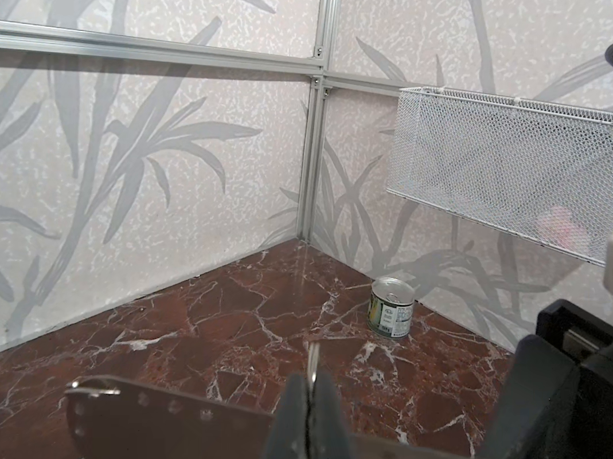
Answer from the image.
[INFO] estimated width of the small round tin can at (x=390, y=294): 7.0 centimeters
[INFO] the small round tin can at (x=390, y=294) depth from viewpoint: 64.0 centimeters
